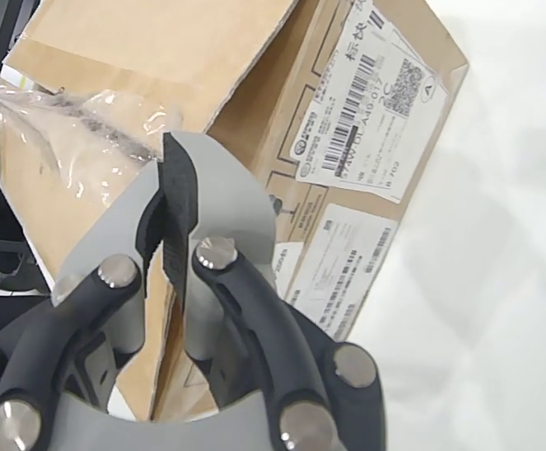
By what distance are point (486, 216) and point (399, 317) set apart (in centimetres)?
8.3

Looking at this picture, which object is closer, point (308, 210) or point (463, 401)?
point (308, 210)

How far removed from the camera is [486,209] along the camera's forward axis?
0.264 meters

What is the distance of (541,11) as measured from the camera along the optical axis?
245 mm

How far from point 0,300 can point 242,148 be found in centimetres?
108.0

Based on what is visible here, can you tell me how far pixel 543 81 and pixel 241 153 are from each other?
196mm

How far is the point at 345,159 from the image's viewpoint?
0.207m

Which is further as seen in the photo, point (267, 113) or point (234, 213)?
point (267, 113)

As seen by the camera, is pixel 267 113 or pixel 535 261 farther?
pixel 535 261

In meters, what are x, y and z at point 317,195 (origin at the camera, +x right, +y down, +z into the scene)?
(0.022, -0.014, 0.203)

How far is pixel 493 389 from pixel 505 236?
0.275ft

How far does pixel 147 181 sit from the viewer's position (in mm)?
109

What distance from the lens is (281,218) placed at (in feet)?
0.620

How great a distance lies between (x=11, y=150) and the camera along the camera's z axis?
32.0 cm

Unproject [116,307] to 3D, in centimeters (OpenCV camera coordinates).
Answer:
(-3.0, 1.6, 7.7)

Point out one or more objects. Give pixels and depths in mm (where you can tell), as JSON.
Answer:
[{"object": "box", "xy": [199, 36], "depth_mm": 165}, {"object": "crumpled tape", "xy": [35, 108]}]

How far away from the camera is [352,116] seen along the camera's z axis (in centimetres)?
19.5

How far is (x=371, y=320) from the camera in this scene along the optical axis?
302 millimetres
